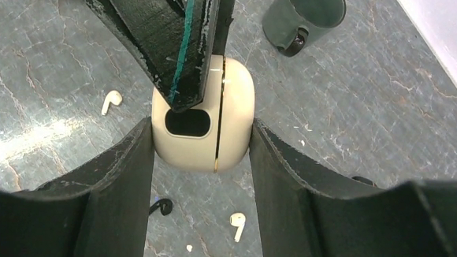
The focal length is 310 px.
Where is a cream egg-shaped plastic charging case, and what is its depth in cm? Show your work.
Pixel: (204, 138)
Edge pixels: (152, 113), (253, 113)
Span in the image = 253 - 152 = 101 px
Real span ≈ 4.3 cm
Depth = focal length · real span / span in the image = 310 · 4.3 / 101 = 13.2 cm
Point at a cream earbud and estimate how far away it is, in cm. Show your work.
Pixel: (113, 97)
Edge pixels: (102, 110), (119, 93)
Span in the image = √((119 - 102)² + (110 - 93)²) = 24 px
Real span ≈ 2.9 cm
Depth = focal length · real span / span in the image = 310 · 2.9 / 24 = 37.5 cm
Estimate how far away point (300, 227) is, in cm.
6.9
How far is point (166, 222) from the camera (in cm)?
34.7
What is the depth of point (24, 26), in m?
0.375
